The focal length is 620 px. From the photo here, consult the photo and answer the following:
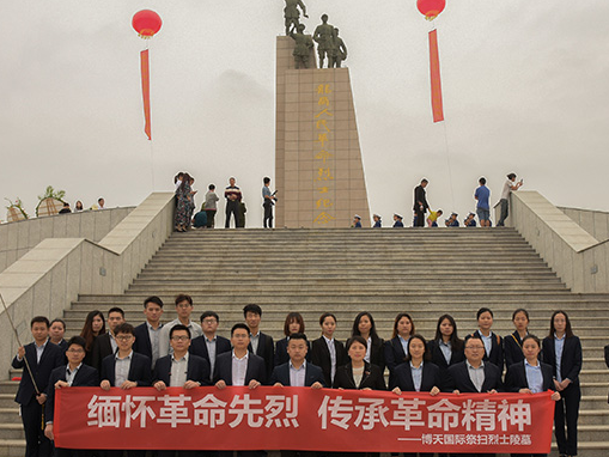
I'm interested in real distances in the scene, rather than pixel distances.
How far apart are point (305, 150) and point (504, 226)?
31.4 ft

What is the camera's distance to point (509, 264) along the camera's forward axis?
12023 millimetres

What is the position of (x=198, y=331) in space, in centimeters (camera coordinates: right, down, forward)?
(-101, 99, 585)

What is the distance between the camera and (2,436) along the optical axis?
6.36m

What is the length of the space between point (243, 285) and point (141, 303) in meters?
1.94

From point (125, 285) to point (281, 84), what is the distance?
593 inches

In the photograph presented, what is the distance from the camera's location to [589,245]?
10788 millimetres

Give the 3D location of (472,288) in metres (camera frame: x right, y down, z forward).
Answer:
(2.91, 1.05, 10.61)

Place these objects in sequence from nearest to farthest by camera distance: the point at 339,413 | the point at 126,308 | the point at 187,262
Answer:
the point at 339,413 → the point at 126,308 → the point at 187,262

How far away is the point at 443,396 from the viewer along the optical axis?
5231mm

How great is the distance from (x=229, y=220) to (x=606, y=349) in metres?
11.8

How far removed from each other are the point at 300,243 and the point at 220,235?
1.93 meters

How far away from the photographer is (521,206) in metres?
13.8

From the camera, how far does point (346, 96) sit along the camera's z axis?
22.8m

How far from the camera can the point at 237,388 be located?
17.2ft

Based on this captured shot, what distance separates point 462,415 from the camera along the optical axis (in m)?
5.21

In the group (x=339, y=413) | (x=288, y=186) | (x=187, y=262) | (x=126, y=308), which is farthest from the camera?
(x=288, y=186)

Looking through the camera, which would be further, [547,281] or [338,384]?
[547,281]

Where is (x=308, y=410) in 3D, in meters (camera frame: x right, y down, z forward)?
(0.03, 1.56, 5.19)

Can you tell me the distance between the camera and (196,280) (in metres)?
11.4

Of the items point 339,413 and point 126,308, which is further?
point 126,308

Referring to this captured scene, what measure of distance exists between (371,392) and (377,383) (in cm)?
13

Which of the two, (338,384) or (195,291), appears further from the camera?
(195,291)
